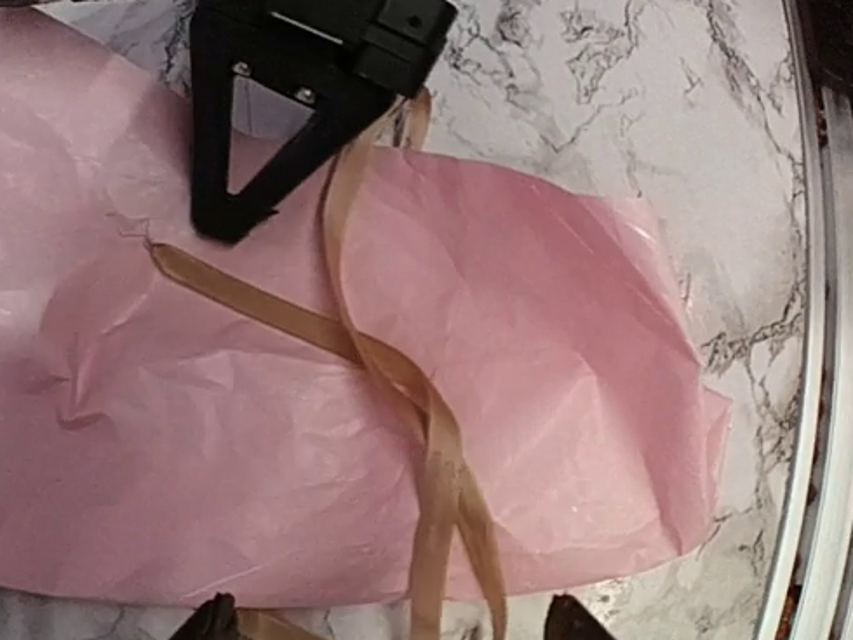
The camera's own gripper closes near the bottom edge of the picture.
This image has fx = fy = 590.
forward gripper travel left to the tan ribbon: 65 mm
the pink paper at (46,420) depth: 177 mm
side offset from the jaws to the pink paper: 117 mm left
